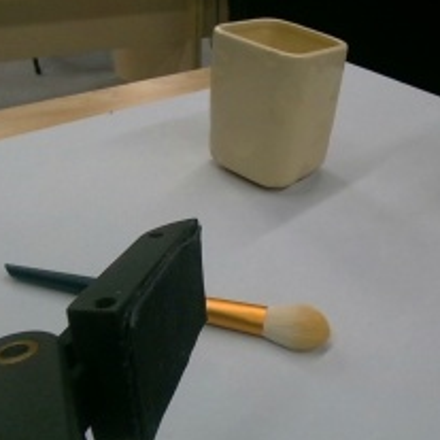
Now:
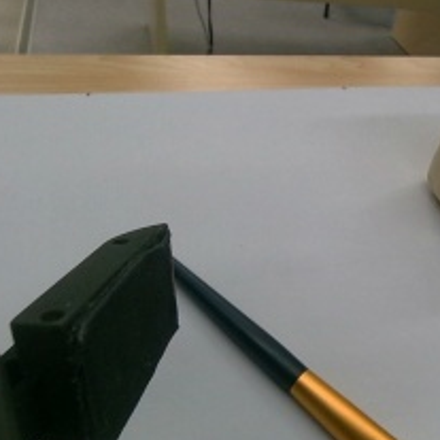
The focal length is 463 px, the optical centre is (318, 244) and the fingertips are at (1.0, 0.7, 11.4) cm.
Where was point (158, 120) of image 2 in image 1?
out of view
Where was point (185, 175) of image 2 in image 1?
[4, 213]
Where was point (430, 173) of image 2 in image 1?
[212, 151]
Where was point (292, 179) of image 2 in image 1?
[104, 188]
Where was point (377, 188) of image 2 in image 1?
[176, 174]
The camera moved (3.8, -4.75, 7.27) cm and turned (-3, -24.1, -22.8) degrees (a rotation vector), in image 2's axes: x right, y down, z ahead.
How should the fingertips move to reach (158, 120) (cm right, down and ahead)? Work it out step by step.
In image 1: out of view, so can't triangulate
Depth ≈ 32.0 cm
Right of the camera ≈ -11.2 cm
Down from the camera ≈ -8.7 cm
From the fingertips = (right, down, depth) − fingertips = (-11.2, -8.7, 32.0) − (1.0, 0.7, 11.4) = (-12.2, -9.4, 20.6) cm
Between the fingers? no
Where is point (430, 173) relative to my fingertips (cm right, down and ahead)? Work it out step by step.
In image 1: (212, 151)
Lens distortion: small
Corrected for the turn = (212, 151) rotated by (3, 24.1, 22.8) degrees = (455, 129)
Parallax in y = 129 − 173 = -44 px
Pixels from centre = 129 − 244 = -115 px
Depth = (focal length × move down − pixels from centre × move ahead) ÷ parallax = (463 × (-4.75) − (-115) × 7.27) ÷ (-44) = (-2199.25 − (-836.05)) ÷ (-44) = -1363.2 ÷ (-44) = 31.0 cm
Right of the camera = (x − centre x) × depth ÷ focal length = (430 − 318) × 31.0 ÷ 463 = 7.5 cm
Down from the camera = (y − centre y) × depth ÷ focal length = (173 − 244) × 31.0 ÷ 463 = -4.8 cm
From the fingertips = (right, down, depth) − fingertips = (7.5, -4.8, 31.0) − (1.0, 0.7, 11.4) = (6.5, -5.5, 19.6) cm
Between the fingers? no
